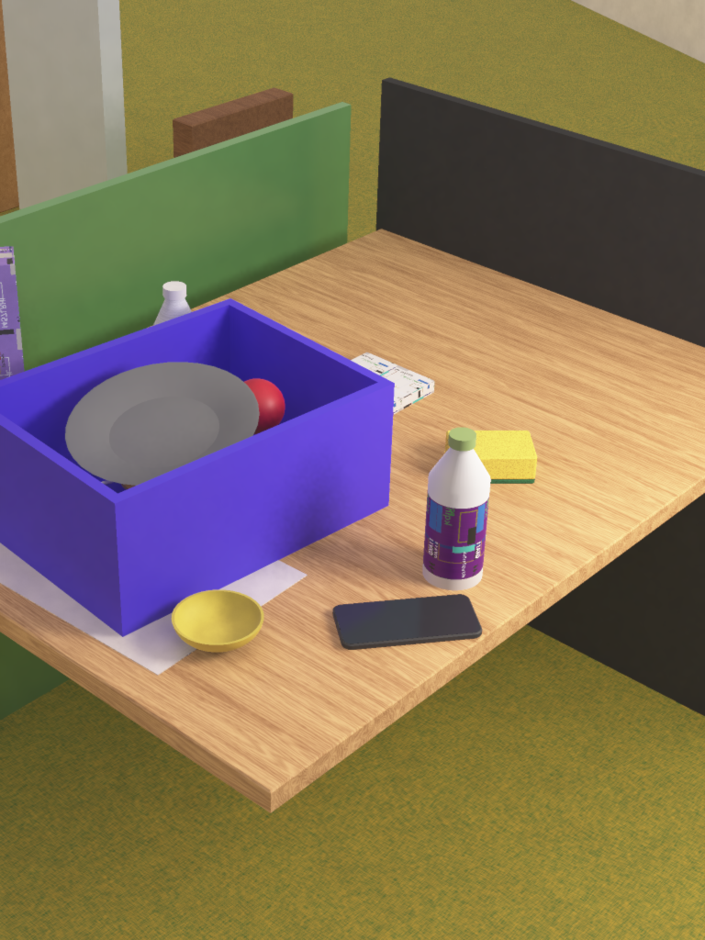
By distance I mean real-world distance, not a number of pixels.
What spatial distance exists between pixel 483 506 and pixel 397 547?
155 millimetres

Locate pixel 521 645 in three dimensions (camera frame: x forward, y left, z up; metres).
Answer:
(2.757, -0.294, -0.306)

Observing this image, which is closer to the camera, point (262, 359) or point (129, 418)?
point (129, 418)

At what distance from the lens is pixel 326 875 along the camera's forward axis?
228.3 centimetres

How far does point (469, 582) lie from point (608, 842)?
74.8 centimetres

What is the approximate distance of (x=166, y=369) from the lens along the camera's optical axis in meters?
1.900

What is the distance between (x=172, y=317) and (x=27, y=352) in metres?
0.359

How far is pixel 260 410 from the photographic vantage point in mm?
1851

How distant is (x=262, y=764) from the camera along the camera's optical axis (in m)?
1.538

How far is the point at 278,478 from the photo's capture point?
69.90 inches

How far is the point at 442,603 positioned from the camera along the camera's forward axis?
69.22 inches

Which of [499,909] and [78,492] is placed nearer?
[78,492]

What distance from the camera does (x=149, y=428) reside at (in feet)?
6.029

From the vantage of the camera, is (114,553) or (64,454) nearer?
(114,553)

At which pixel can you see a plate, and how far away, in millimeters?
[159,420], 1847 millimeters

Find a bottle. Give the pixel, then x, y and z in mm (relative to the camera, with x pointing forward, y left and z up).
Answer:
[456,515], at (1741, -114, -50)

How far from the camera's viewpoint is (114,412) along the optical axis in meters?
1.860

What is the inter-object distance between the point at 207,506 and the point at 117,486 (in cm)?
27.7

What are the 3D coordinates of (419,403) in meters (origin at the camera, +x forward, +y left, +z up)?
(2.165, -0.091, 0.091)
